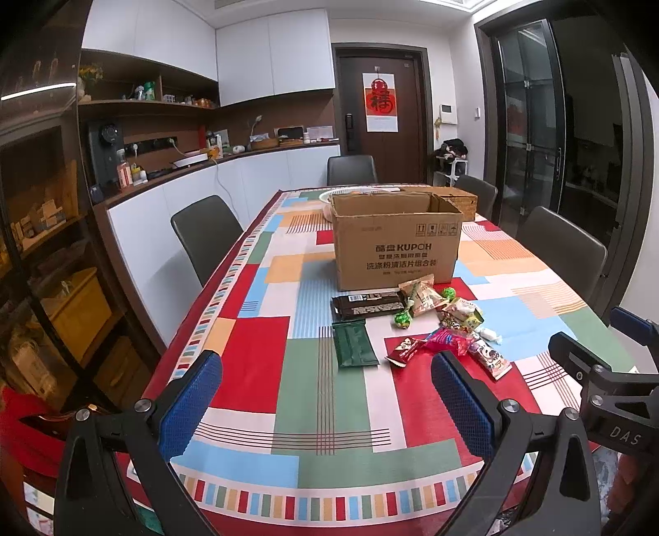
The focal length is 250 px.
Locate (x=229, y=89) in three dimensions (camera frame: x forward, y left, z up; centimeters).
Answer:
(158.9, 82.6, 163.0)

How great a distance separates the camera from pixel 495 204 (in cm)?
175.9

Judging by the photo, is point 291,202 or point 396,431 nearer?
point 396,431

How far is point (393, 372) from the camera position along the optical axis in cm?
30.6

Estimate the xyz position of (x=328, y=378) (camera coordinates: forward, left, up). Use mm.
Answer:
(310, -3, -126)

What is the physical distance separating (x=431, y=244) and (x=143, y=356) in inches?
50.91

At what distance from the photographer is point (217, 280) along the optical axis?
54.2 centimetres

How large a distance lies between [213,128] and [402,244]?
2.475 metres

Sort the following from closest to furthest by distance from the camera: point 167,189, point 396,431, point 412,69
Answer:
1. point 396,431
2. point 167,189
3. point 412,69

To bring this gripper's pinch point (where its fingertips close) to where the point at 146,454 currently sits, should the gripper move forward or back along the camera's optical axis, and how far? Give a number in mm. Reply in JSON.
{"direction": "back", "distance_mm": 89}

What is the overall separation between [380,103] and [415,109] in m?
0.379

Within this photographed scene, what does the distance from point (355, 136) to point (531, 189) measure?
173.2cm

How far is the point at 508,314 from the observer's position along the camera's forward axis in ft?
1.199

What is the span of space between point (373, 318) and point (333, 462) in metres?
0.237

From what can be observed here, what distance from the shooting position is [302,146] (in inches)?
75.97

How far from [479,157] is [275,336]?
2.291 meters

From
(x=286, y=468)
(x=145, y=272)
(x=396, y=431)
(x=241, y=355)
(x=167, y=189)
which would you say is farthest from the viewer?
(x=167, y=189)

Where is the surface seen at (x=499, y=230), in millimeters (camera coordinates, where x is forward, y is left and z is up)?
(678, -569, 163)

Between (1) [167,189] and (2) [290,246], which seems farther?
(1) [167,189]

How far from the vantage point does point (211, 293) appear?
49.7 cm

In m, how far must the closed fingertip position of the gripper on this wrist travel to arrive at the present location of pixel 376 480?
0.179

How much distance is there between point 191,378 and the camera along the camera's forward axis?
8.3cm

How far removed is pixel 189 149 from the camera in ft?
5.793

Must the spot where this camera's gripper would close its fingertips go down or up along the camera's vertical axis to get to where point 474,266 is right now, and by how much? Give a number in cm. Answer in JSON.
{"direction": "up", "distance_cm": 6.6}

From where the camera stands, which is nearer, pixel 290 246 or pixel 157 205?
pixel 290 246

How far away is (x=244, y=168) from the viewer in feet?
6.559

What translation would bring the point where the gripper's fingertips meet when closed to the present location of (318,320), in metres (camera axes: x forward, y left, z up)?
(0.279, 0.012, -0.031)
